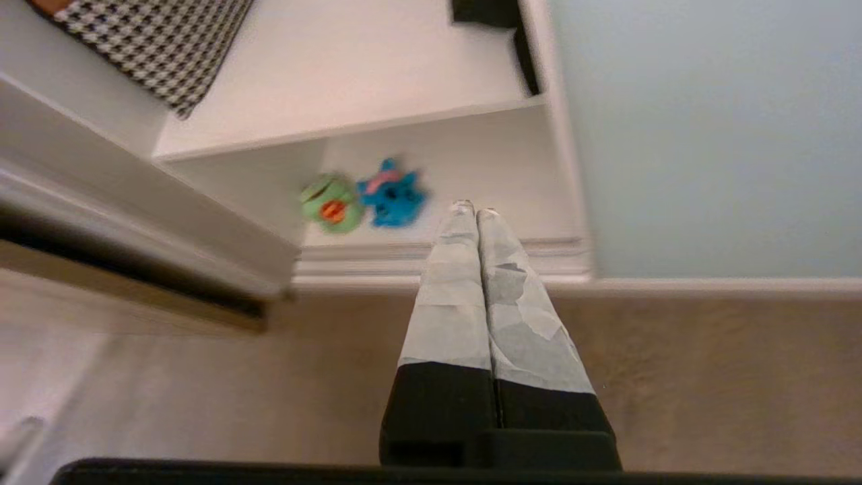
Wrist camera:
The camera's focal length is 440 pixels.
**How much is the width of the green toy at (333,207)?
1: 29.7 inches 2: 14.1 inches 3: 6.7 inches**
3

**Give me the range from the camera to the green toy at (333,207).
1: 19.8 inches 2: 43.2 inches 3: 94.3 inches**
2

**From the camera, how far is the blue plush toy at (390,194)?
1: 40.5 inches 2: 20.1 inches**
1

